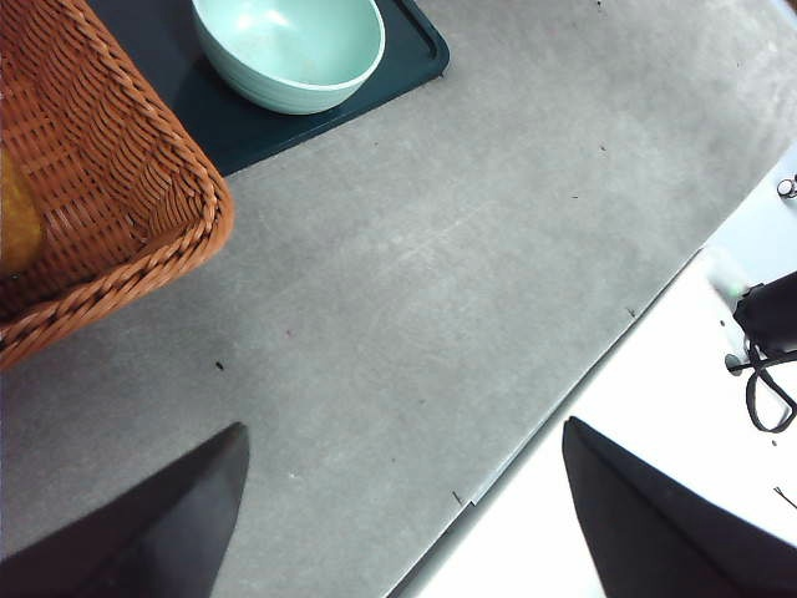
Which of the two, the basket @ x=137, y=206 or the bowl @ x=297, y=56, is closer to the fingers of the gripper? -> basket
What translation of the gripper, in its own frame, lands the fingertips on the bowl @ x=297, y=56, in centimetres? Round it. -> 8 left, 9 up, 34 forward
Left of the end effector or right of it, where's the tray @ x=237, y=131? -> left
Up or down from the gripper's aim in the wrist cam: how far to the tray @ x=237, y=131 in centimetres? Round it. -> 4 up
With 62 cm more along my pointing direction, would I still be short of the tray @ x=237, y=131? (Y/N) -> N
